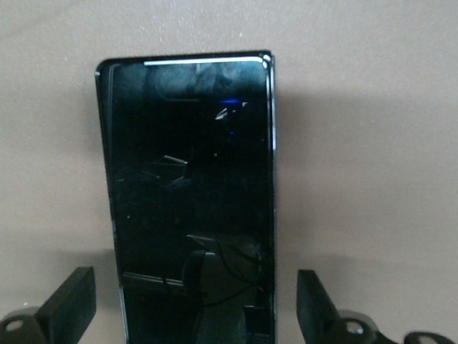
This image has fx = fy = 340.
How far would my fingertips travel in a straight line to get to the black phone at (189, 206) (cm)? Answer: 4.0
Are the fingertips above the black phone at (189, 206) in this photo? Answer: no
